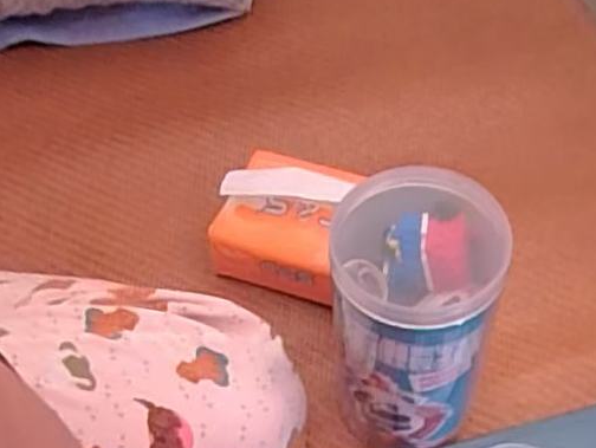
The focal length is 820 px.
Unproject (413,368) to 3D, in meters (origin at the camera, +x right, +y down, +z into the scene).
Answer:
(0.065, 0.081, 0.459)

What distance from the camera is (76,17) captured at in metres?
0.809

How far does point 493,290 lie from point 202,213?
1.082 ft

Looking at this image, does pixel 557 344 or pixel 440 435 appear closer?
pixel 440 435

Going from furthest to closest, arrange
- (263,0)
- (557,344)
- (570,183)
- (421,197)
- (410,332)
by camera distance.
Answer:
(263,0), (570,183), (557,344), (421,197), (410,332)

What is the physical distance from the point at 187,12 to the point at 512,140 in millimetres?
345

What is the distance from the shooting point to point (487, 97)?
75.8 cm

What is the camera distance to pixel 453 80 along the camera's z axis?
765mm

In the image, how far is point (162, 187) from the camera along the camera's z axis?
71.2 centimetres

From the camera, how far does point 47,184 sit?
2.370 ft

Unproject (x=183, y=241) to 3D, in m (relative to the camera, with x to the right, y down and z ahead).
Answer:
(-0.094, 0.015, 0.681)

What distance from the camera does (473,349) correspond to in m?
0.467

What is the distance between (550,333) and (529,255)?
0.068m

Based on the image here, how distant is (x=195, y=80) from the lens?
77.7cm

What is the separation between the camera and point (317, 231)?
1.979ft

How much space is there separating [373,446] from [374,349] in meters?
0.145

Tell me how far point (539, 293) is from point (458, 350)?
0.211m

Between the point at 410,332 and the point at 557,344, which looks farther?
the point at 557,344

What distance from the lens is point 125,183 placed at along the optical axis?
0.719 metres

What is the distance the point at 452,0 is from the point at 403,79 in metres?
0.135

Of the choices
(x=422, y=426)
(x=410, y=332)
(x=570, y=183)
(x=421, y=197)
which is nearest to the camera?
(x=410, y=332)

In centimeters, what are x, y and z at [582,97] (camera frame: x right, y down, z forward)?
(27.1, -12.0, 76.8)

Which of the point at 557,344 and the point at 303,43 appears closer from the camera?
the point at 557,344
